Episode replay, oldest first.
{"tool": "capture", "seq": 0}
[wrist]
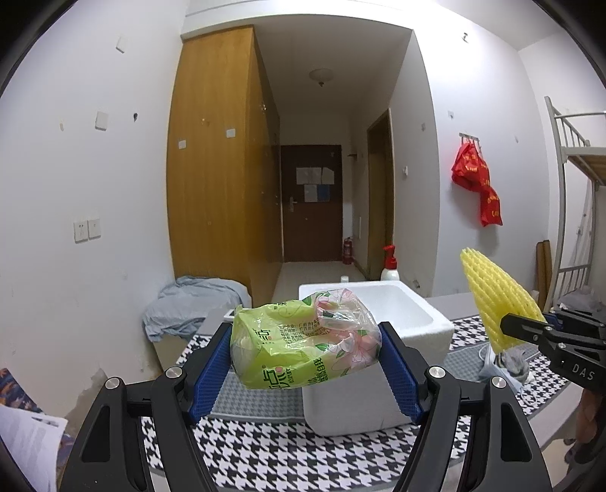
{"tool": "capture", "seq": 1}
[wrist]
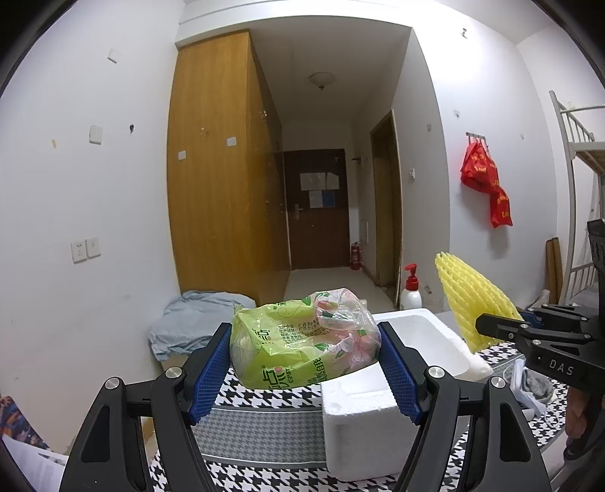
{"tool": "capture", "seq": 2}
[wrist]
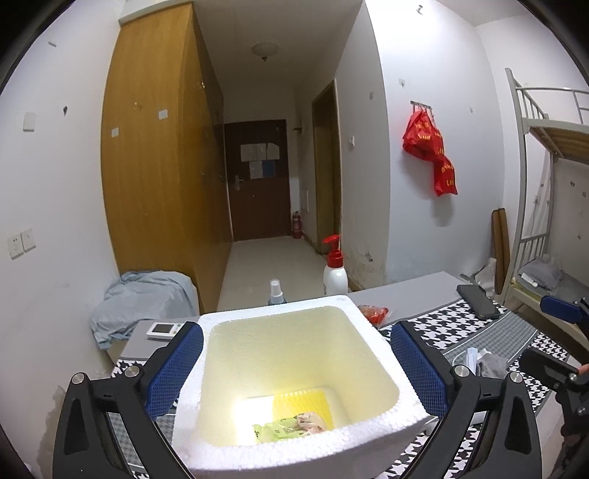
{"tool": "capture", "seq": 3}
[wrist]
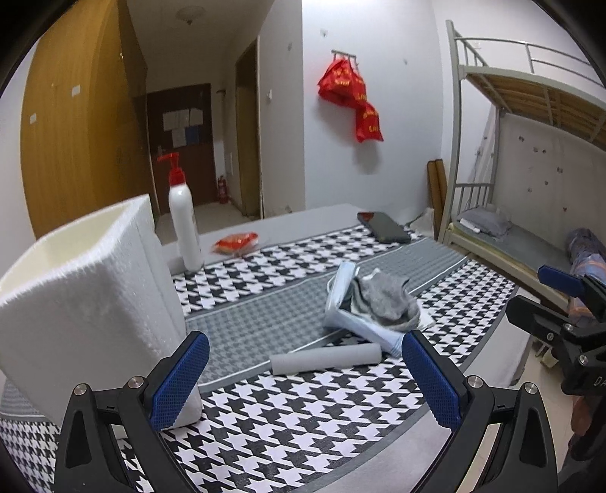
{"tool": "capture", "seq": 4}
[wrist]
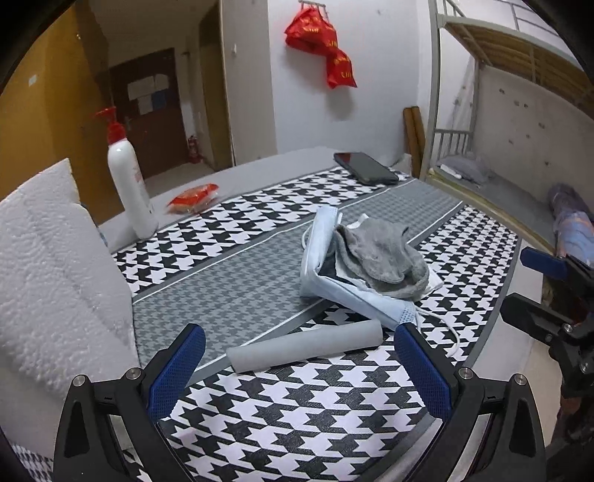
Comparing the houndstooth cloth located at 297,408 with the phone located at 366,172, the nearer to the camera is the houndstooth cloth.
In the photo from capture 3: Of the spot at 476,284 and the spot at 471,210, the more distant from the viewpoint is the spot at 471,210.
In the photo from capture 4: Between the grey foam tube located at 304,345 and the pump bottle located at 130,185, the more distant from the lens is the pump bottle.
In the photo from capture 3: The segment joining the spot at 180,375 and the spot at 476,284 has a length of 0.42m.
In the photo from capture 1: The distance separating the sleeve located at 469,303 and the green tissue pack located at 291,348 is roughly 0.17m.
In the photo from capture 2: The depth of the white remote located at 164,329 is 0.43m.
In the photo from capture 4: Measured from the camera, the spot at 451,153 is 1.34m away.
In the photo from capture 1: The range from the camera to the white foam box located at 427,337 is 0.28m.
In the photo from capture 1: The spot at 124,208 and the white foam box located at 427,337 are 1.33m apart.
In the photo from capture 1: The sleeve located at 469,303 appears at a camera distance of 0.17m.
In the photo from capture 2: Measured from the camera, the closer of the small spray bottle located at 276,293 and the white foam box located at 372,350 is the white foam box.
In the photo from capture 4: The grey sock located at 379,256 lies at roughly 0.18m from the camera.
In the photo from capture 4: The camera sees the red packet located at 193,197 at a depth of 0.31m.
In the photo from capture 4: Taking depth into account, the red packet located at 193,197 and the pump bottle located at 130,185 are 0.11m apart.
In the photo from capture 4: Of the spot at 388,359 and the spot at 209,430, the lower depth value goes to the spot at 209,430.
